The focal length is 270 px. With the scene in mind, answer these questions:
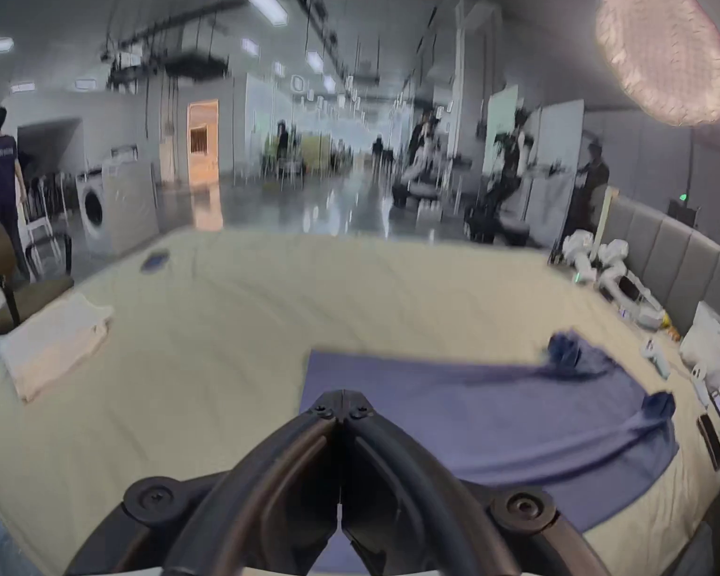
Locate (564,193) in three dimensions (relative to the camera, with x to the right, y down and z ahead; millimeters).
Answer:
(2181, -972, 2182)

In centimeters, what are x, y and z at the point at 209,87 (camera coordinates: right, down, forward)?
(-383.3, -518.1, 483.2)

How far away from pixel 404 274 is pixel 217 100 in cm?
740.3

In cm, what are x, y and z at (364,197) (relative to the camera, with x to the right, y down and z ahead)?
(8.2, -155.9, 443.0)

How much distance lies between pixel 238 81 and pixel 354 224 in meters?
5.571

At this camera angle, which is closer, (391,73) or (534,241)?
(534,241)

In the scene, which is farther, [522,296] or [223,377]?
[522,296]

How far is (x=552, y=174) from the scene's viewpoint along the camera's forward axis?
6.780ft

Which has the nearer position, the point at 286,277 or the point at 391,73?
the point at 286,277

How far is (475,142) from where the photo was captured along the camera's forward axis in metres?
4.767

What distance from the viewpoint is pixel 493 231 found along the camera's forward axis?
7.943 feet

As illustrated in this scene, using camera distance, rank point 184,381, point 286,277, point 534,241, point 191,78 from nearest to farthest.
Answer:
point 184,381, point 286,277, point 534,241, point 191,78

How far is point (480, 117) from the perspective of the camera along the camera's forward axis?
14.901ft

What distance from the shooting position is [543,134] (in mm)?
2431

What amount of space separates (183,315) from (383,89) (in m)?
7.240

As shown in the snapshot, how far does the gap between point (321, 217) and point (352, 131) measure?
4.161 m

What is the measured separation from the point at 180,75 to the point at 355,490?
7745 millimetres

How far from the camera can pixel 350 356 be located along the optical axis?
16.33 inches

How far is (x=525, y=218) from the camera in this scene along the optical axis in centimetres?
309.5

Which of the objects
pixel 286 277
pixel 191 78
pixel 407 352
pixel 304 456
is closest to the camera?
pixel 304 456

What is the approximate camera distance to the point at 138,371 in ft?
1.028

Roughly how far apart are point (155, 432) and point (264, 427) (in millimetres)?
148

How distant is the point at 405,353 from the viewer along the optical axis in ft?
1.410
